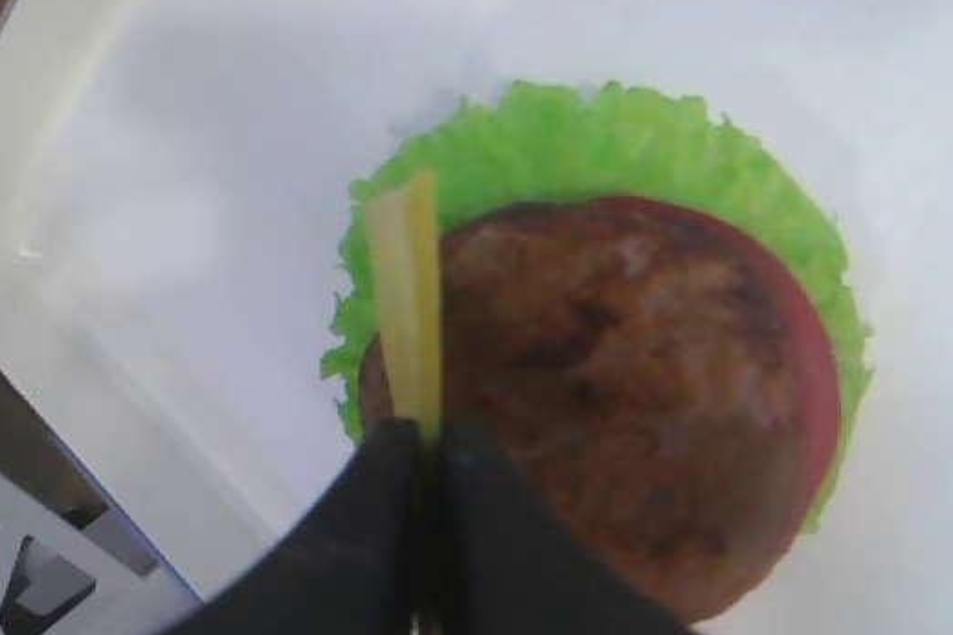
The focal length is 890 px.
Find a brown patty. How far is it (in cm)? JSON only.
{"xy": [617, 333], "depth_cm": 16.9}
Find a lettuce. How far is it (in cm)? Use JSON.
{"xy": [553, 144], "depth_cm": 19.7}
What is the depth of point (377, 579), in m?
0.077
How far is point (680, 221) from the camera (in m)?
0.167
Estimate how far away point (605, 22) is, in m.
0.209
